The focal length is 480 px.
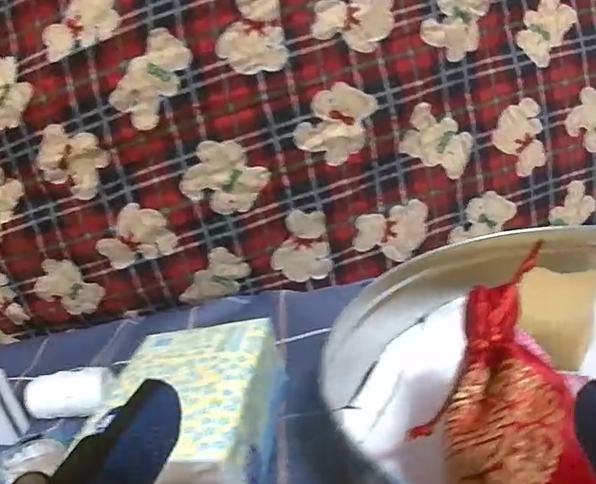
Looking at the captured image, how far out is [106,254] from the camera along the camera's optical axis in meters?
0.439

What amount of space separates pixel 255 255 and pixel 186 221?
2.93 inches

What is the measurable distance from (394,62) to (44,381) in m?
0.400

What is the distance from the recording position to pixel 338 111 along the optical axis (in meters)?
0.413

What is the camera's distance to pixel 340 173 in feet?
1.418

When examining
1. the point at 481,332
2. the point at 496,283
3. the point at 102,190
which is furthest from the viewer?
the point at 102,190

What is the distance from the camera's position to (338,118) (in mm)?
415

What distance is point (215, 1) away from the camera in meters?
0.366

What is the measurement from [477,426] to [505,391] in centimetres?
1.7

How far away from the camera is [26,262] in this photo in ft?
1.429

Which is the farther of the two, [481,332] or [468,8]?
[468,8]

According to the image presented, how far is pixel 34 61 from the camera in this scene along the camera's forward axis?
36.8 cm

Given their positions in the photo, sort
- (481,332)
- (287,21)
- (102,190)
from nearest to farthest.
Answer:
(481,332)
(287,21)
(102,190)

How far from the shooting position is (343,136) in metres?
0.419

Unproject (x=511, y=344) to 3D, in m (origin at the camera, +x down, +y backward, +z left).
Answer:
(0.042, -0.178, -0.086)

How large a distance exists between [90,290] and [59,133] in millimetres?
159

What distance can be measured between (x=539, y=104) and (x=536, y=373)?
0.361m

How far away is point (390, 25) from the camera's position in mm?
388

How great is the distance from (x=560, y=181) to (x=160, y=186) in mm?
407

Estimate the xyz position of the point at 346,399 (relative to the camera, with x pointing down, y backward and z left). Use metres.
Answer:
(0.090, -0.262, -0.026)

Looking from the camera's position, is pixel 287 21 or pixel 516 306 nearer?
pixel 516 306

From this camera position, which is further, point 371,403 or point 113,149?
point 113,149

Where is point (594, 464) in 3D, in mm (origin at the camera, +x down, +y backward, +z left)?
(50, -81, -63)
